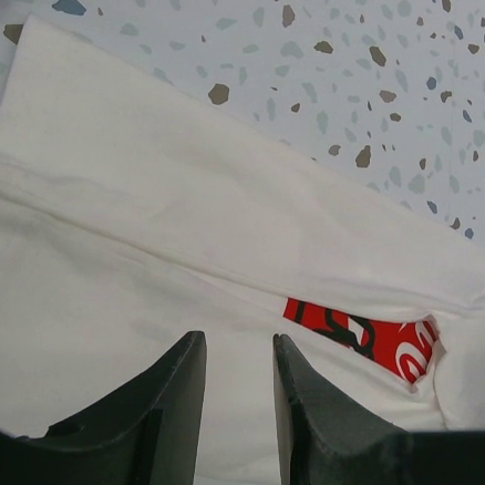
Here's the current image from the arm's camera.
How far is the white cloth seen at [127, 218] from my fingertips? (Unit: millimeters)
Answer:
167
